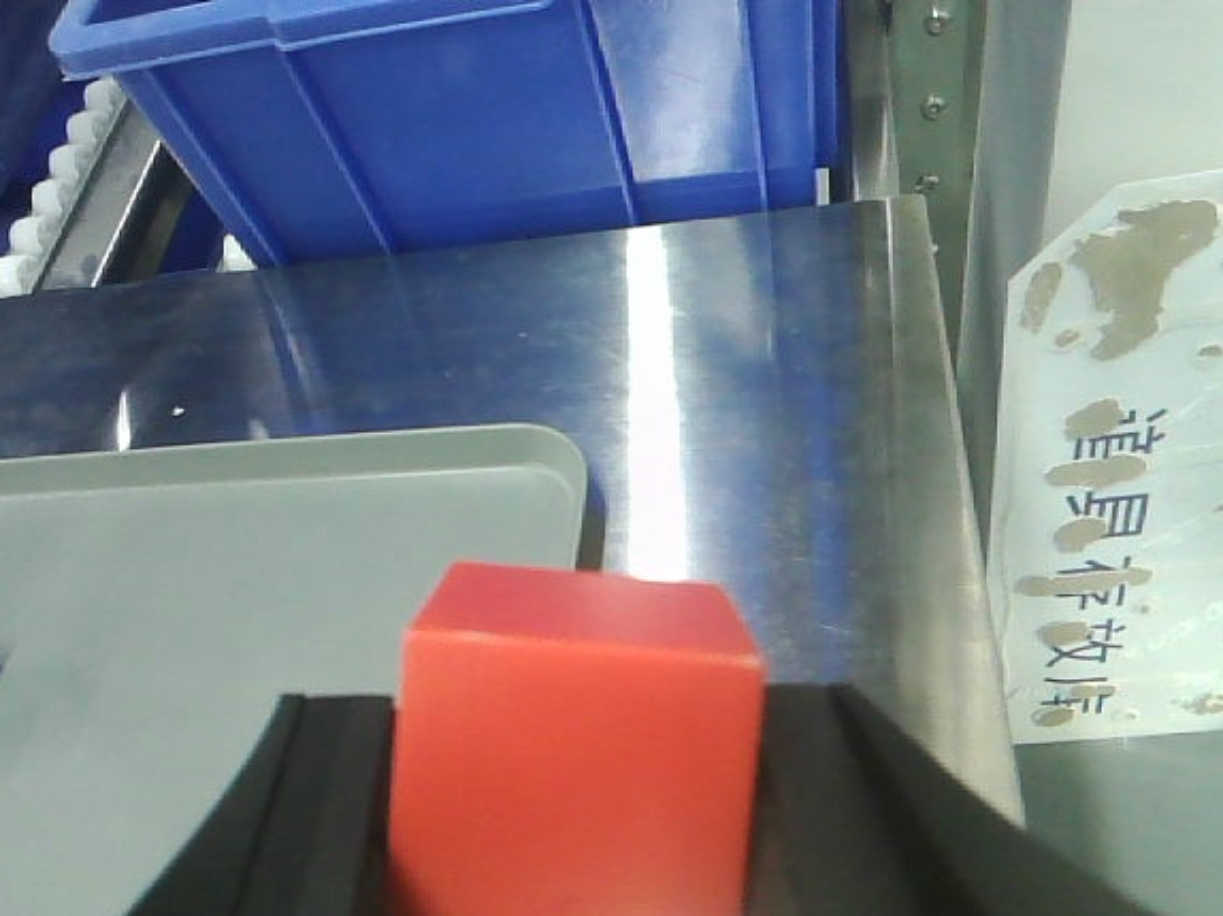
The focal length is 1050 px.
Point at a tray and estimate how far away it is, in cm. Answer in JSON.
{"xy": [150, 595], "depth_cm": 41.9}
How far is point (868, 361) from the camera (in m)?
0.415
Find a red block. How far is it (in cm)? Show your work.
Location: (580, 708)
Edges: (394, 763), (751, 797)
Size in pixels = √((751 - 394)² + (797 - 763)²) = 359 px
Real size ≈ 3.3 cm
Depth = focal length × real size / size in pixels = 1050 × 3.3 / 359 = 9.7 cm
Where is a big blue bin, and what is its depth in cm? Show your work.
Location: (339, 126)
Edges: (162, 132), (825, 132)
Size in pixels = 825 - 162 = 663 px
Real size ≈ 32.0 cm
Depth = focal length × real size / size in pixels = 1050 × 32.0 / 663 = 50.7 cm
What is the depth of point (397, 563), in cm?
39.8
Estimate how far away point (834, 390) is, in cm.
41.0
